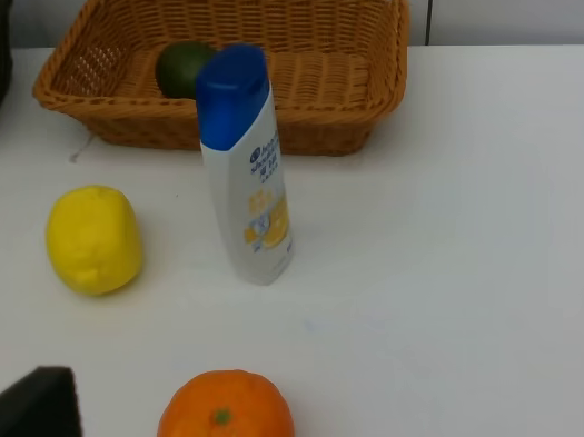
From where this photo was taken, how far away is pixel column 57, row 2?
27.7 in
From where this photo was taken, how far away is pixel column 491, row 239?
18.9 in
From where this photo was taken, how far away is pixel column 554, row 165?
20.6 in
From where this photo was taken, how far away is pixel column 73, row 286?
17.9 in
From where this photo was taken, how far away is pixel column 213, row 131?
14.5 in
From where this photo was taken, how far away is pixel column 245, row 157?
14.9 in
